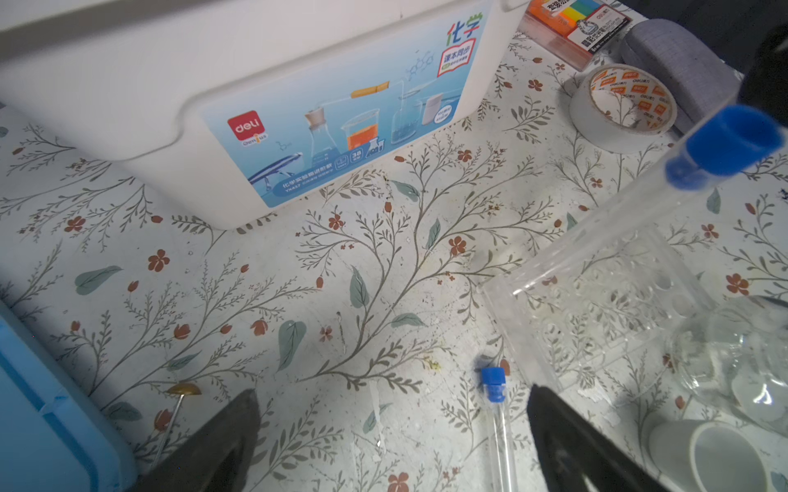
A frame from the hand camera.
> Which way should the wrist camera pan, right or left, to push the tape roll out of the image soonest?
1: left
2: right
1
> To lose sight of the tape roll as quickly as possible by panning, which way should the camera go, right or left?
1: right
2: left
2
